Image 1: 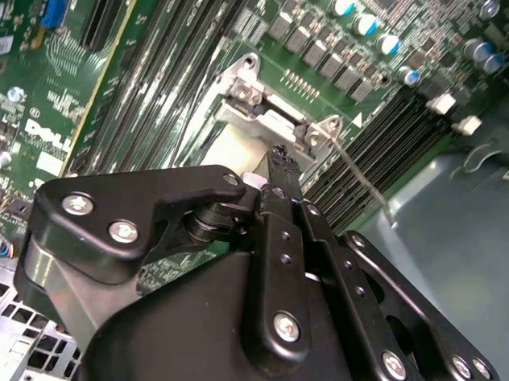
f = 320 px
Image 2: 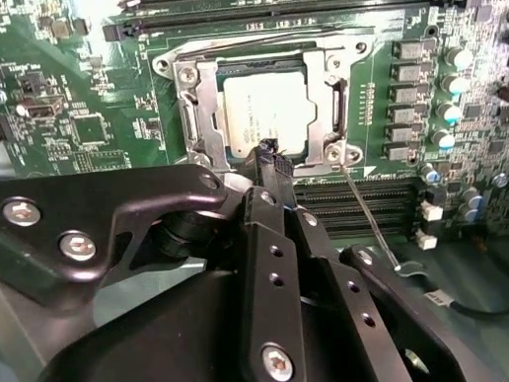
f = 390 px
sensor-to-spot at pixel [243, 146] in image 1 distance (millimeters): 174
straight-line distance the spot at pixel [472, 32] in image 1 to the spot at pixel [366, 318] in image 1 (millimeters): 151
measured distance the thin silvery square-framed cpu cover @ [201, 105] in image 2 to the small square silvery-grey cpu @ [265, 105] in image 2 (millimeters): 31
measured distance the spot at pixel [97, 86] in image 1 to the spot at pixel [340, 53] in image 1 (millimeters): 112
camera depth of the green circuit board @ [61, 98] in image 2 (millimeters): 194
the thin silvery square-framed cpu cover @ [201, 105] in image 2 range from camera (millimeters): 190
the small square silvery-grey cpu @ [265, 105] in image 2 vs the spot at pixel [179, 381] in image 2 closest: spot at pixel [179, 381] in image 2
